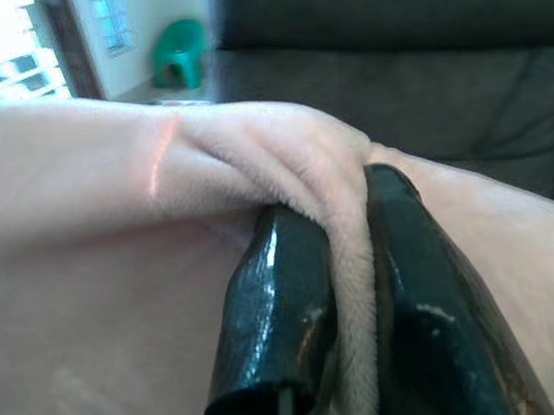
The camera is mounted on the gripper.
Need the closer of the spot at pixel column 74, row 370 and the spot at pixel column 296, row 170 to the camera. The spot at pixel column 296, row 170.
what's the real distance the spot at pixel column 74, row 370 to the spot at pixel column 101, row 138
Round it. 6cm.
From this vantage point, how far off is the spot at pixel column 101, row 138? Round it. 9cm.
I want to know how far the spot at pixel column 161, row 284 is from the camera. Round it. 10cm.
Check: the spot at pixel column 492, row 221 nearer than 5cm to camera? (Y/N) N.
